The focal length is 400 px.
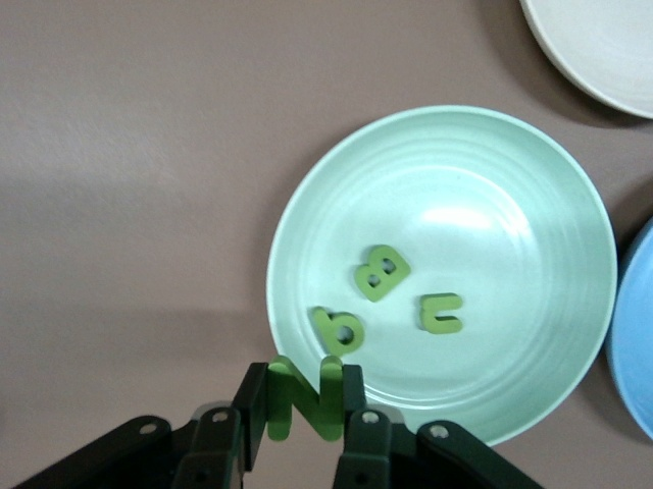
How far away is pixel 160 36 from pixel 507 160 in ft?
0.675

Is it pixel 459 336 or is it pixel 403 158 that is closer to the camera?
pixel 403 158

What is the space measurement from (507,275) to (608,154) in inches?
3.86

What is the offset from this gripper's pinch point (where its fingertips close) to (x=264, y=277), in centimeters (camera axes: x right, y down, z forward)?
(-2.9, -4.5, 7.3)

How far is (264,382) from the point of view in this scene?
0.150m

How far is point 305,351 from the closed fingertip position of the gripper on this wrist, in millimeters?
61

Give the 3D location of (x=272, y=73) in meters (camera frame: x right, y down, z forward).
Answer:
(-0.032, -0.099, 0.223)

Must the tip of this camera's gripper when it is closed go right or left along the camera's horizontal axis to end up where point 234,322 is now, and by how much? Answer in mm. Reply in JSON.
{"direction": "left", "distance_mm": 48}

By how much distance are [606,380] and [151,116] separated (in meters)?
0.331

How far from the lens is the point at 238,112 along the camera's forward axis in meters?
0.225

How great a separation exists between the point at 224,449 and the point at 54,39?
237 mm

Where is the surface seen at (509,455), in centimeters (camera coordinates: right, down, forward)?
(12.1, 13.9, 26.3)

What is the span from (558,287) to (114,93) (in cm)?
28.2

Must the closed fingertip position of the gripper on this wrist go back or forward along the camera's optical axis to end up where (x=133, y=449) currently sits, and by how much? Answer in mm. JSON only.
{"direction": "back", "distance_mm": 65}

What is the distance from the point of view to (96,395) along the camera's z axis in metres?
0.239

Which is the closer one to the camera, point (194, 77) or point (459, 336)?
point (194, 77)

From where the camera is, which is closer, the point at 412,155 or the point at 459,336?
the point at 412,155

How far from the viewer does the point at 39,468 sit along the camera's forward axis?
24.2cm

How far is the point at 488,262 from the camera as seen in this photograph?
24.0 cm

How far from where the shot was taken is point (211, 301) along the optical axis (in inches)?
9.34

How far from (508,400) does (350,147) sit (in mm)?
179

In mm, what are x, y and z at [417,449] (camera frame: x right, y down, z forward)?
(24, 56, 109)

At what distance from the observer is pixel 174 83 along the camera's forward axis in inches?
8.68

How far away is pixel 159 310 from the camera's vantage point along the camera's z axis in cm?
23.6

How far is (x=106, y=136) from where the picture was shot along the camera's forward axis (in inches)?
8.72
